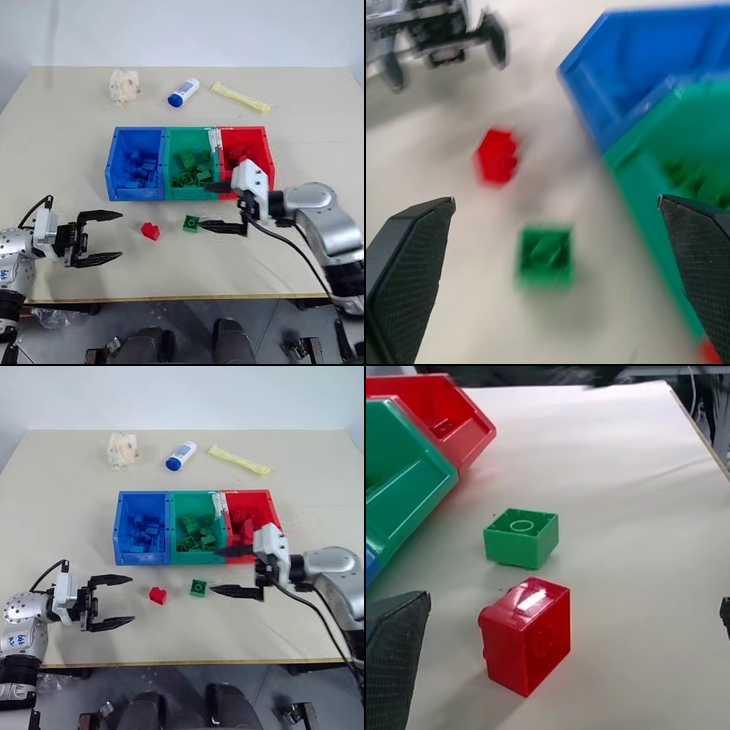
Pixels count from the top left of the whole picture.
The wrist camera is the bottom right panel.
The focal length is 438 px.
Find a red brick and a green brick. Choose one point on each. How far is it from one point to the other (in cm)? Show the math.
Red brick: pixel (524, 636), depth ≈ 15.3 cm
Green brick: pixel (520, 537), depth ≈ 24.3 cm
Gap across the image ≈ 4.4 cm
Depth gap = 24.3 - 15.3 = 9.0 cm
Distance = √(gap across the image² + depth gap²) = √(4.4² + 9.0²) = 10.0 cm
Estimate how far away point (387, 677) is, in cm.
7.5
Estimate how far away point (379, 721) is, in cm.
7.1
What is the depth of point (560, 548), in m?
0.267
